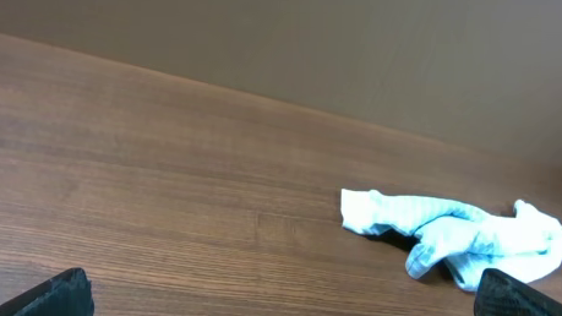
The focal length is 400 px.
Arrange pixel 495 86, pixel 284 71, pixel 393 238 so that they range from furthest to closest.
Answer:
1. pixel 495 86
2. pixel 284 71
3. pixel 393 238

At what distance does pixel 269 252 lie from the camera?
0.349 metres

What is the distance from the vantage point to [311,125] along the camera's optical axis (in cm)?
59.2

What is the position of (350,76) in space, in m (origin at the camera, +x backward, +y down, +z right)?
(-0.624, -0.129, 0.110)

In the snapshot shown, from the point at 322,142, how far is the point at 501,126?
367mm

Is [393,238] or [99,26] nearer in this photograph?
[393,238]

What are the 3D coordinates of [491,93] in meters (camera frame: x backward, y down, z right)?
(-0.662, -0.109, 0.357)

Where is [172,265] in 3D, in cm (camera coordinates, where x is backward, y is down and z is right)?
(-30.7, 8.2, -8.3)

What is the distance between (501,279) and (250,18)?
0.535 m

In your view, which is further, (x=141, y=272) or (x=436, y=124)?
(x=436, y=124)

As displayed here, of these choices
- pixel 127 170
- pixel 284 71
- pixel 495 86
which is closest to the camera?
pixel 127 170

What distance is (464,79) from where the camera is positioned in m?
0.643

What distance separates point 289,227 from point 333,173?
0.134 meters

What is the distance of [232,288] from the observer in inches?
12.01

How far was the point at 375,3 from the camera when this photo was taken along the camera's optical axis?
1.848ft

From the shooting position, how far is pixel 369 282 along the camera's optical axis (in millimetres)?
355

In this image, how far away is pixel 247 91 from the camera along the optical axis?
0.624m

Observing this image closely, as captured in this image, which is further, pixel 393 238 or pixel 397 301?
pixel 393 238

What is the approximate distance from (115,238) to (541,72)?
27.05 inches

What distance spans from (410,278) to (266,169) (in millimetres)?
190

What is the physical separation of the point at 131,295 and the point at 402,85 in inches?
20.34

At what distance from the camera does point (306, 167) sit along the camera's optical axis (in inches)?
19.25

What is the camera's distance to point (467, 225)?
0.375 meters
